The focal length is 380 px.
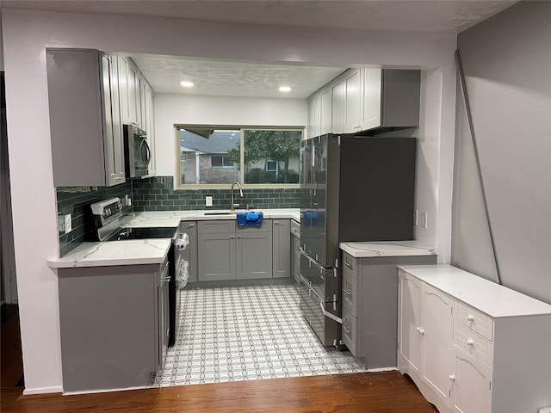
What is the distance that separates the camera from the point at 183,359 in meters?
2.97

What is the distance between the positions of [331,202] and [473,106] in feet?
3.87

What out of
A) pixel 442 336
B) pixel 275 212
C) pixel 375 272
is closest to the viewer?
pixel 442 336

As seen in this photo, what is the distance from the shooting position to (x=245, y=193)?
5.30 m

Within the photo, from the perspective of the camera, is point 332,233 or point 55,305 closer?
point 55,305

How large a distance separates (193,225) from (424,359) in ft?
9.76

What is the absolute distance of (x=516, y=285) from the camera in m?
2.22

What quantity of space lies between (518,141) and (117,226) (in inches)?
130

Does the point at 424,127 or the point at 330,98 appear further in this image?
the point at 330,98

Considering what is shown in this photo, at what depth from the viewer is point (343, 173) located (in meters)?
2.92

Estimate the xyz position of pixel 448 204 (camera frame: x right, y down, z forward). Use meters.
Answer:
(1.30, -0.02, 2.84)

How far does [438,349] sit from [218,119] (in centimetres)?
393

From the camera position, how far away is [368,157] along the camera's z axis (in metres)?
2.95

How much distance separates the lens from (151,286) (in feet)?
8.23

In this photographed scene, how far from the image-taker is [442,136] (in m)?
2.80

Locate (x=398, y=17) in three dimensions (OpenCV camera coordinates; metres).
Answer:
(0.78, -1.20, 2.39)

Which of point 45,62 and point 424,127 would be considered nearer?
point 45,62

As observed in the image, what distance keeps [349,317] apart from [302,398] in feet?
2.36

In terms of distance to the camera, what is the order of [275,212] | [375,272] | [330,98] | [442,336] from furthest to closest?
1. [275,212]
2. [330,98]
3. [375,272]
4. [442,336]

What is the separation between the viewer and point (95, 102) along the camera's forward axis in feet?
7.70

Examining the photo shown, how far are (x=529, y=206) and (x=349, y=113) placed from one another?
1929mm

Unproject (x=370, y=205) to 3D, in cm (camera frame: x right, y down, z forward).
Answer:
(75, -1, 300)

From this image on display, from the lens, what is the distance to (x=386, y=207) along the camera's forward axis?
119 inches
